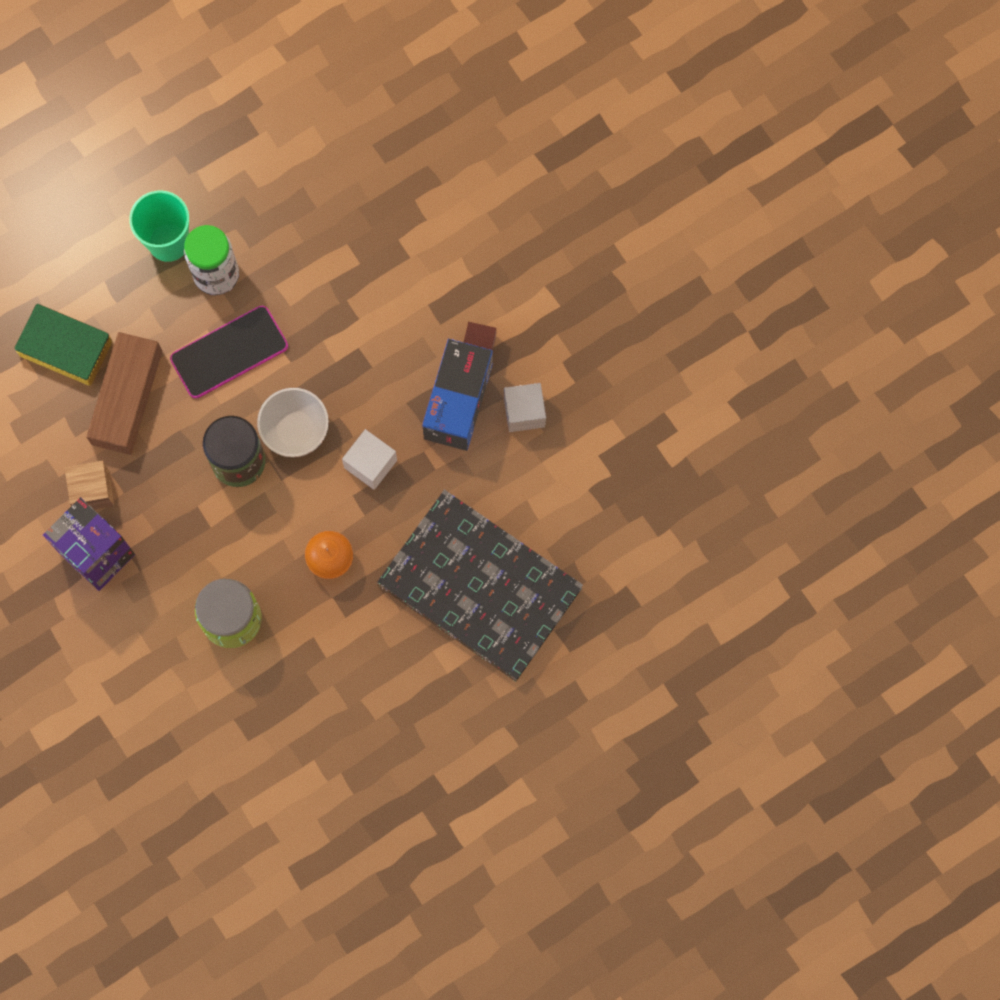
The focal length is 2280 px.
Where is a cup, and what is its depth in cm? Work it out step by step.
Pixel: (161, 224)
Endpoints: (159, 191), (159, 258)
Apparent span = 258 - 191 = 67 px
True span ≈ 9.1 cm
Depth = focal length × true span / apparent span = 2280 × 9.1 / 67 = 309.7 cm
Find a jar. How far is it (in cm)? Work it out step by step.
Pixel: (228, 613)
Endpoints: (212, 582), (243, 644)
Apparent span = √((243 - 212)² + (644 - 582)²) = 69 px
True span ≈ 9.6 cm
Depth = focal length × true span / apparent span = 2280 × 9.6 / 69 = 317.2 cm
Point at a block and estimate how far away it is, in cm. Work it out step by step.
Pixel: (524, 407)
Endpoints: (521, 385), (527, 429)
Apparent span = √((527 - 521)² + (429 - 385)²) = 44 px
True span ≈ 6.0 cm
Depth = focal length × true span / apparent span = 2280 × 6.0 / 44 = 310.9 cm
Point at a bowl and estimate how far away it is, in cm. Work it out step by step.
Pixel: (292, 422)
Endpoints: (257, 422), (327, 422)
Apparent span = 327 - 257 = 70 px
True span ≈ 9.5 cm
Depth = focal length × true span / apparent span = 2280 × 9.5 / 70 = 309.4 cm
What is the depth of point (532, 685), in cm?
304.9
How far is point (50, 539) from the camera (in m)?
2.96
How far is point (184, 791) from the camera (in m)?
3.01
